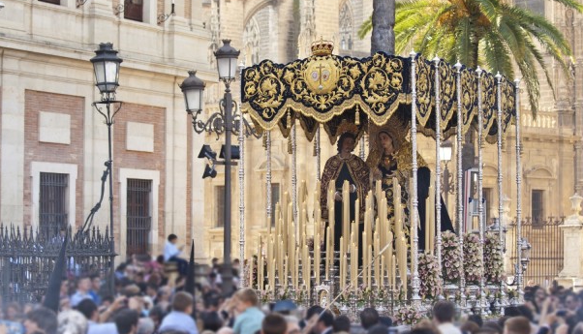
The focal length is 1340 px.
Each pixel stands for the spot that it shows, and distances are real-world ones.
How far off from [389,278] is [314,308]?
3.32 m

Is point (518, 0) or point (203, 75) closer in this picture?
point (203, 75)

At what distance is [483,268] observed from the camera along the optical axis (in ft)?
56.0

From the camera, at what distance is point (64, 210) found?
26011 mm

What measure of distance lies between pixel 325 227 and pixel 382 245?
1483 millimetres

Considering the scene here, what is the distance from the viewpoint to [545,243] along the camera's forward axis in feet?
122

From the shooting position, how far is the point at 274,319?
8427mm

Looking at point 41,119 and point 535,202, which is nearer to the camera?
point 41,119

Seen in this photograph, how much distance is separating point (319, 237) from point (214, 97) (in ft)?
94.2

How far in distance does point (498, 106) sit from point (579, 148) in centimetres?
3054

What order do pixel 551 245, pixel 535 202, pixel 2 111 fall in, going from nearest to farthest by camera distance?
pixel 2 111
pixel 551 245
pixel 535 202

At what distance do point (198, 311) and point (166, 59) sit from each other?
55.6 ft

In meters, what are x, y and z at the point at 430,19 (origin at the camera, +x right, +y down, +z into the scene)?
(2.86, -3.03, 27.69)

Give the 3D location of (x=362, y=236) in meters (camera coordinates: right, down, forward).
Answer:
(0.84, 0.82, 15.83)

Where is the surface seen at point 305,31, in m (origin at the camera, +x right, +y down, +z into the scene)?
(0.49, -4.72, 46.81)

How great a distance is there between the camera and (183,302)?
9.83m

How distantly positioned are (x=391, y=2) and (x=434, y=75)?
3454 millimetres

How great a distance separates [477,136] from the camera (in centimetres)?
1750

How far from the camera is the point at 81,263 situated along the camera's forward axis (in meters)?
17.4

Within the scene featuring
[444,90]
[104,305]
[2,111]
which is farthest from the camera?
[2,111]

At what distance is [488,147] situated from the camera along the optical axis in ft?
145

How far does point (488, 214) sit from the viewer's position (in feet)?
138
